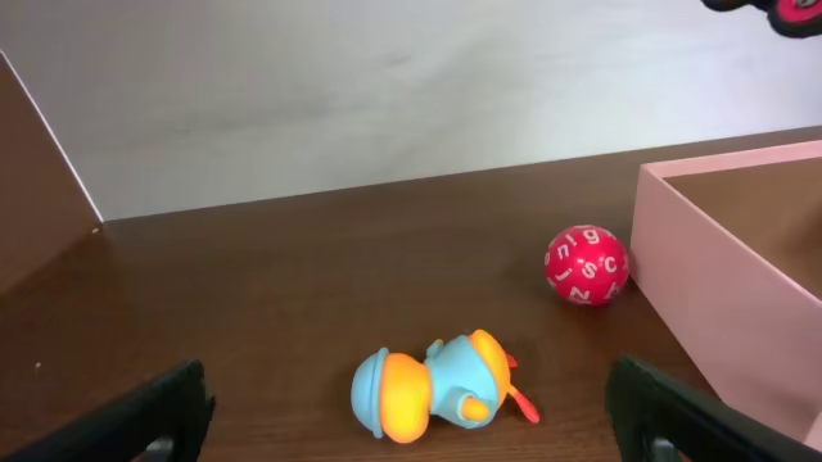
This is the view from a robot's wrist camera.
Give the distance from the end effector fingertips to the red numbered ball located at <586, 256>. (Unit: millimetres) No need to be exact. Tell me briefly.
Distance is 260 millimetres.

